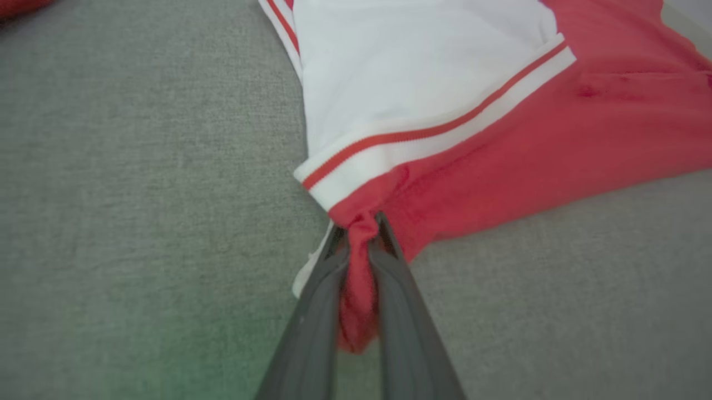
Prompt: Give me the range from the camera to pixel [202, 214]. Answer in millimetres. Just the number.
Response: 96

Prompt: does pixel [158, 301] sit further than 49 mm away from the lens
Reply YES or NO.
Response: YES

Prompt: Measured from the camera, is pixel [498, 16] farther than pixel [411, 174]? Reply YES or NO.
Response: YES

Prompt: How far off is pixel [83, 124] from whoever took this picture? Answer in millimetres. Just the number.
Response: 98

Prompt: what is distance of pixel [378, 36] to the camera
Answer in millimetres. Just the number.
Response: 137

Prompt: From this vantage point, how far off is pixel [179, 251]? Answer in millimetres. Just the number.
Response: 90

